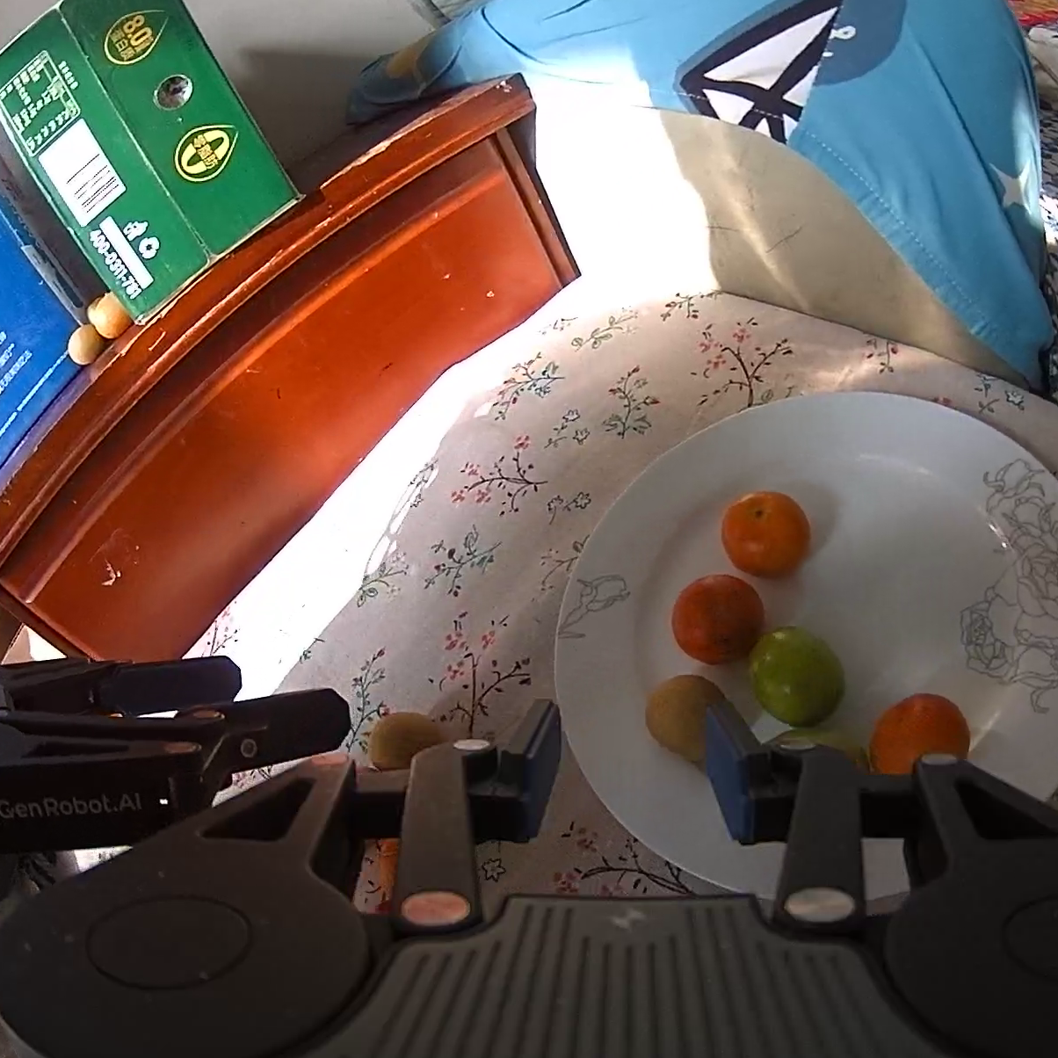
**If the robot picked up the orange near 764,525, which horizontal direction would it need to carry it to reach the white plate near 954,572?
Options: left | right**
right

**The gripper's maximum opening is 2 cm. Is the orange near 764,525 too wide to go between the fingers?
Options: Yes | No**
Yes

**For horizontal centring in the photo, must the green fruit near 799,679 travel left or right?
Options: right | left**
left

